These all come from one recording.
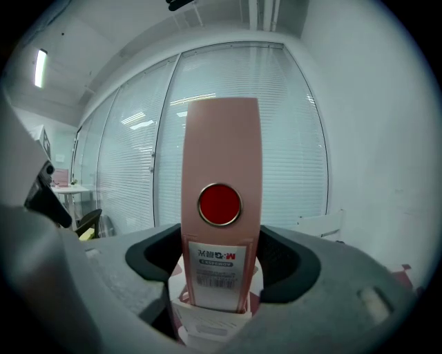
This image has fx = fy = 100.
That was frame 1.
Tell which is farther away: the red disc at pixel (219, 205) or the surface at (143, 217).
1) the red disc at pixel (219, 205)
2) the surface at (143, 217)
2
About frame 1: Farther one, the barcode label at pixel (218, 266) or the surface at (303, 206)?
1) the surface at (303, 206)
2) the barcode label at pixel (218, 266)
1
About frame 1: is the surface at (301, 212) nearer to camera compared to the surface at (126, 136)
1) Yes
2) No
1
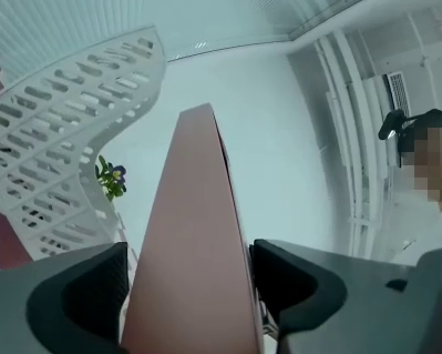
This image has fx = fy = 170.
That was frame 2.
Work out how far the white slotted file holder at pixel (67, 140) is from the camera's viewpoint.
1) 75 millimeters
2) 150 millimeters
2
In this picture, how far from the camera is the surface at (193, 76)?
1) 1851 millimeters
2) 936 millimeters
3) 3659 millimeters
2
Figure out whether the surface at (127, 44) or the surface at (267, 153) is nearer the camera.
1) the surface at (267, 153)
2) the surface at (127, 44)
2
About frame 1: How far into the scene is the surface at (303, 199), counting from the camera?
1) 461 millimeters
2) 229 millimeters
1
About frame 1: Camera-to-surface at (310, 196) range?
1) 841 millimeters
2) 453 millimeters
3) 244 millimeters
2
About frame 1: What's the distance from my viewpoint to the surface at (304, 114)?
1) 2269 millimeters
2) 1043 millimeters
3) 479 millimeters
3
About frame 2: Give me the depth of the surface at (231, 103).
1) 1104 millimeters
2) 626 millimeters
1
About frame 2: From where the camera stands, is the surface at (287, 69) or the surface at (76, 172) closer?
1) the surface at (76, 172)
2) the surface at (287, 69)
1
